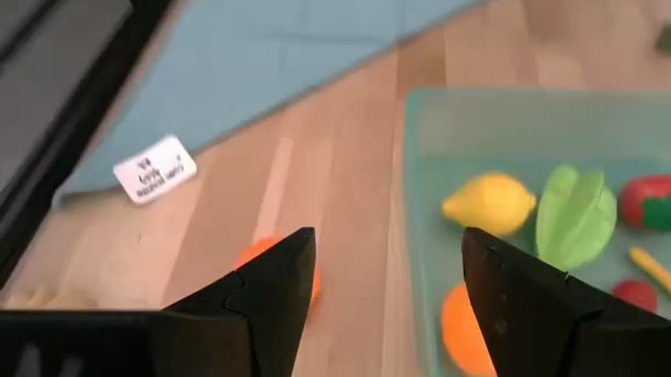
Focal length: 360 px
### Would you disagree or agree with calling it a mistake to say the fruit at (659, 197) is right of the gripper from the camera's view?
Disagree.

### In a mirror-image copy of the picture, is the yellow lemon at (491, 204) farther right than the fruit at (659, 197)?
Yes.

